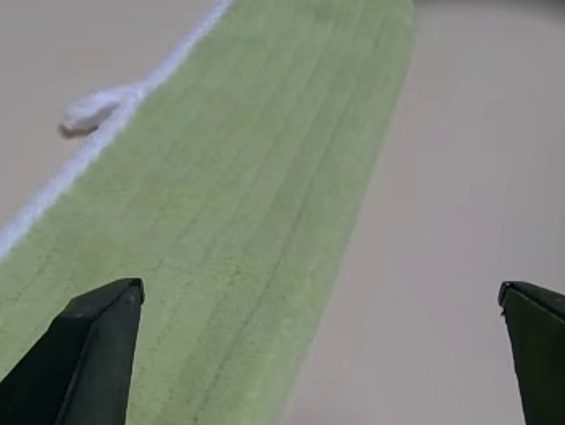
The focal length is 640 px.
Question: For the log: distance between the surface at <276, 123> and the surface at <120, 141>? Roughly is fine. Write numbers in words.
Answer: Seven centimetres

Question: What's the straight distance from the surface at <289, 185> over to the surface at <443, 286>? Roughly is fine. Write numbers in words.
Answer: Eight centimetres

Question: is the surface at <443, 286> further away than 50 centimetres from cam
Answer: No

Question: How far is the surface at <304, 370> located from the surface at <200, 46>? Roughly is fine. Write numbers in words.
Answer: Nineteen centimetres

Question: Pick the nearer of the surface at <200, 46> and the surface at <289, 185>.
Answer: The surface at <289, 185>

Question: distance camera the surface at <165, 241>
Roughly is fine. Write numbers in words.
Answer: Twenty-four centimetres

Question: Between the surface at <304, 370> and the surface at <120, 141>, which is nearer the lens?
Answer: The surface at <304, 370>

